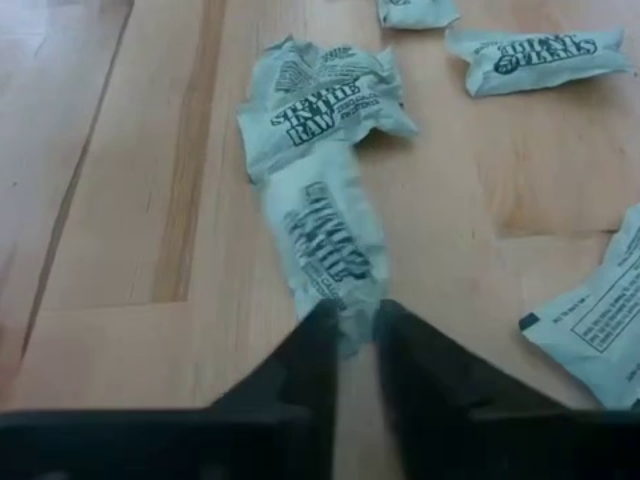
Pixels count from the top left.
Input: So how far away from us is the pale green paper sachet at pixel [328, 247] in this picture? Report lengths in cm.
Output: About 11.5cm
Input: Depth estimate for the spot at [266, 44], please. Report lengths in cm.
Output: About 17.4cm
Input: How much is the distance from the spot at [266, 44] to the pale green paper sachet at pixel [328, 247]? Report lengths in cm.
Output: About 10.2cm
Input: Distance from the spot at [630, 68] to the spot at [379, 44]? Report lengths in cm.
Output: About 8.4cm
Input: Q: distance between the spot at [12, 324] and the spot at [91, 404]? Report lengths in cm.
Output: About 3.7cm
Input: Compare the spot at [630, 68] with the spot at [60, 363]: which one is closer to the camera?
Output: The spot at [60, 363]
Input: Tell me if the spot at [91, 404] is nearer to the camera than 20cm.
Output: Yep
